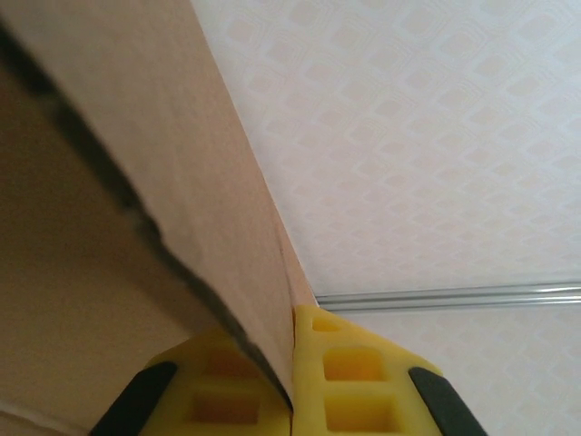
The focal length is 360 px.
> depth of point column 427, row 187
About 20.6 in
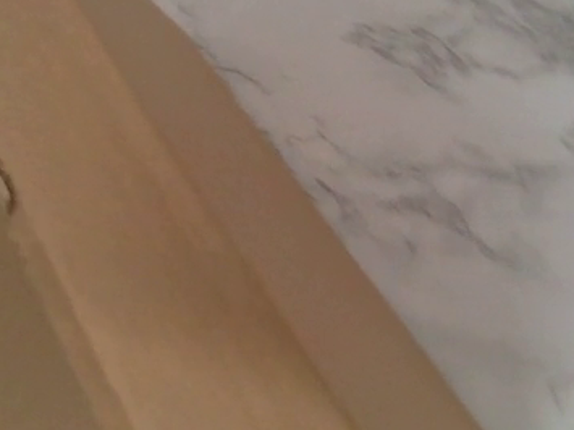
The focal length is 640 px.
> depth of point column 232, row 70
About 13.5 in
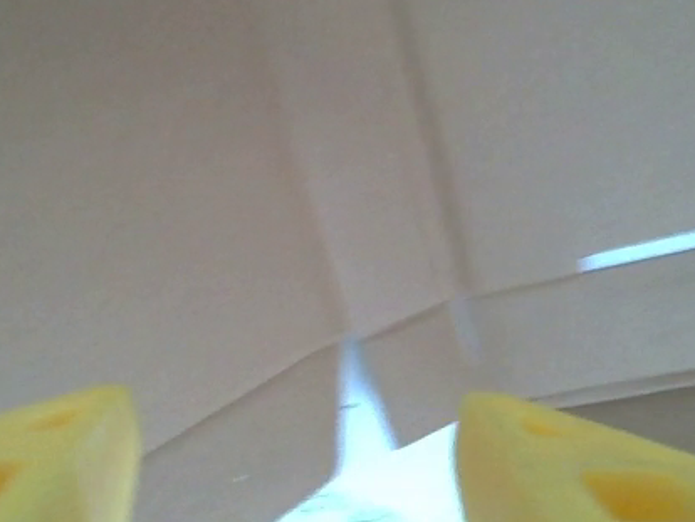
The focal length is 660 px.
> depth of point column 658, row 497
About 2.9 in
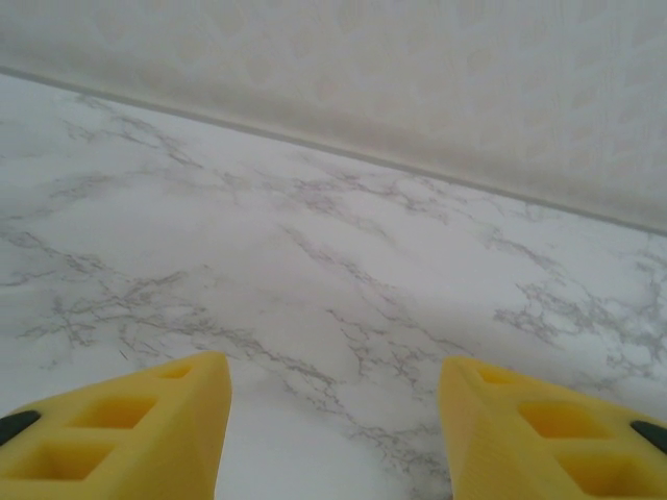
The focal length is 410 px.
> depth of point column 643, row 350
About 15.5 in
